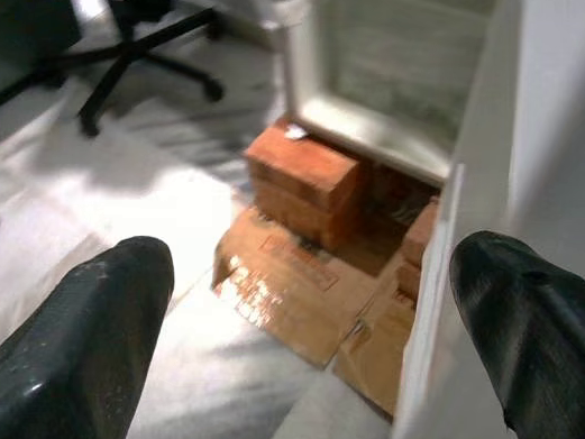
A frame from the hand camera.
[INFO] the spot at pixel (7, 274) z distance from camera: 102 cm.
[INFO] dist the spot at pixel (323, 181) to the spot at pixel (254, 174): 17 cm.
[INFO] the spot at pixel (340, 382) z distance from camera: 81 cm.
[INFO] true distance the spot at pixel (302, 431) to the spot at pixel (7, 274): 75 cm.
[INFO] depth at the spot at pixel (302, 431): 77 cm.
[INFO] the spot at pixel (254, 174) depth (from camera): 94 cm.
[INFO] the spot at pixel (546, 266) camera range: 8 cm.
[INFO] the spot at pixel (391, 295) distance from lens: 89 cm.
